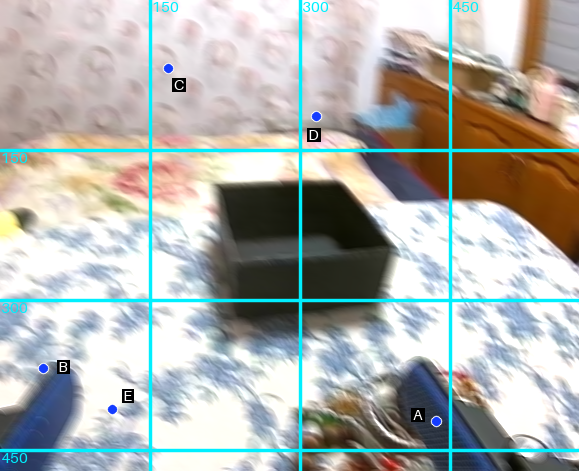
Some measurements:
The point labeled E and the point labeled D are 2262 mm apart.
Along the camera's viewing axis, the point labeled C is 1934 mm out.
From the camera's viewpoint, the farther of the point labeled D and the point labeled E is the point labeled D.
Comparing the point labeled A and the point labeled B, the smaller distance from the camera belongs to the point labeled A.
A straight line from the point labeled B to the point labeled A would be 264 mm long.
